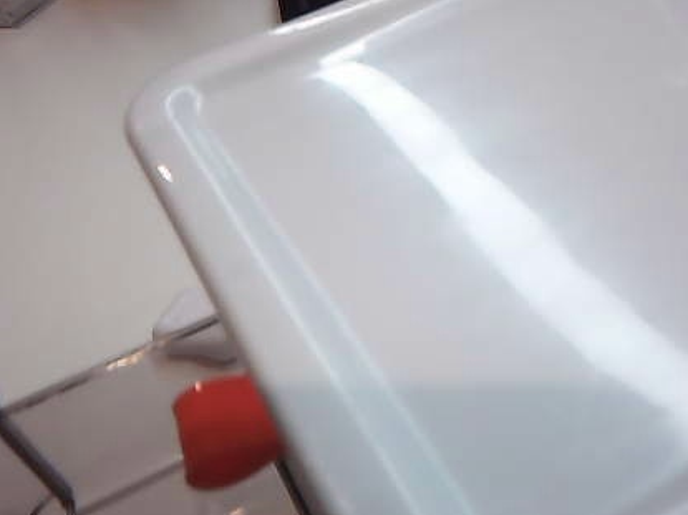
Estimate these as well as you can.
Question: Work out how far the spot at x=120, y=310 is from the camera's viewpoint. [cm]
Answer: 47.7

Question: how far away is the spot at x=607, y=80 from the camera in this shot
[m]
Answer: 0.122

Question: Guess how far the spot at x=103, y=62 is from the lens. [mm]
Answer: 736

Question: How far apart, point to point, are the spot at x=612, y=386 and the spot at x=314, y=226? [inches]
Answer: 1.9

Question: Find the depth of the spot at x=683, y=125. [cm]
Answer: 11.0

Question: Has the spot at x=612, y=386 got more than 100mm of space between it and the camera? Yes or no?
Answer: No.

